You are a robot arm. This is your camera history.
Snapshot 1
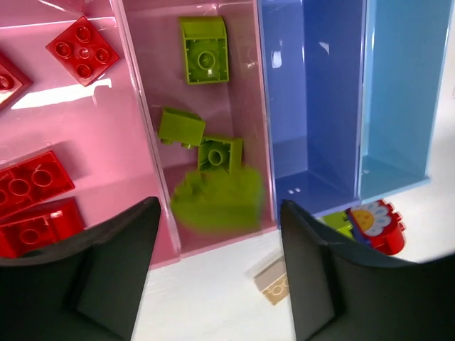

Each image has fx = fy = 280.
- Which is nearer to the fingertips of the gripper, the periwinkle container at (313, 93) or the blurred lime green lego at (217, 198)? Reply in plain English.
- Weighing the periwinkle container at (313, 93) against the blurred lime green lego at (217, 198), the one closer to the hand is the blurred lime green lego.
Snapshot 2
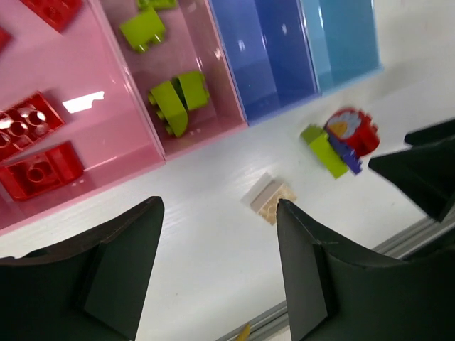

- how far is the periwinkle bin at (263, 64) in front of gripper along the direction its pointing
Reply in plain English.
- The forward offset of the periwinkle bin at (263, 64) from the gripper's fingertips along the approach axis is 19.6 cm.
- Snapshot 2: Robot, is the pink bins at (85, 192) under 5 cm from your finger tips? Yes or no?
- No
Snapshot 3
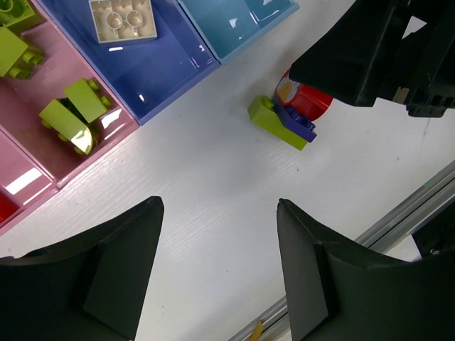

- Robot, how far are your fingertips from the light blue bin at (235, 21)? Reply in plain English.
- Distance from the claw tips to the light blue bin at (235, 21) is estimated at 19.9 cm.
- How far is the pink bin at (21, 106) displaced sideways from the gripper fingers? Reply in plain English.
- The lateral move that lines the hand up with the pink bin at (21, 106) is 16.4 cm left.
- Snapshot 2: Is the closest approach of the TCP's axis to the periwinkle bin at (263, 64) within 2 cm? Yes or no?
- No
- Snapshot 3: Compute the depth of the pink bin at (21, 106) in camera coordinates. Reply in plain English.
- The picture puts the pink bin at (21, 106) at a depth of 22.7 cm.
